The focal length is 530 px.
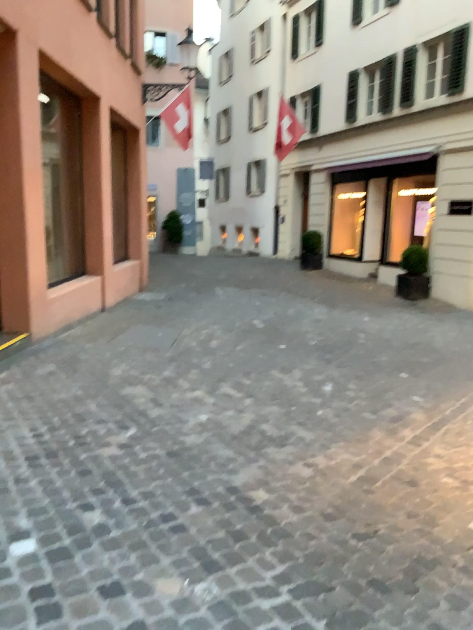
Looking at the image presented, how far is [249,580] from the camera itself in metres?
1.98

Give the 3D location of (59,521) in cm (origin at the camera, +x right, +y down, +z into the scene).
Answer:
(-76, 92, 225)

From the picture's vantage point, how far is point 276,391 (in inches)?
190

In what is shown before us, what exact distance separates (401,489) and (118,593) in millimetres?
1806

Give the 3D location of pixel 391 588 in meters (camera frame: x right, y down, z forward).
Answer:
(0.60, 1.08, 2.03)

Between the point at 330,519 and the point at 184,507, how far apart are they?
71cm

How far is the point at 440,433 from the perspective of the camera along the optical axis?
410cm

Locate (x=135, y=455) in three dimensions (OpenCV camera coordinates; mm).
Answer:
(-573, 845, 3014)

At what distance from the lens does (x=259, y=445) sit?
3432mm

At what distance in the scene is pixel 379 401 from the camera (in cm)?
486

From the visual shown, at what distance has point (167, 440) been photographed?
10.8 feet

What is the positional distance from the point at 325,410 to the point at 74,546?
8.90ft

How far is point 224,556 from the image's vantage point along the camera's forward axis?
212cm

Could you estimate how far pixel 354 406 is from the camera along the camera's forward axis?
182 inches

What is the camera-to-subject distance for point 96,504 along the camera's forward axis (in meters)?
2.42

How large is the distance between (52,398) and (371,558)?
256 cm

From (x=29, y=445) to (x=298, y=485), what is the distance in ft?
5.07
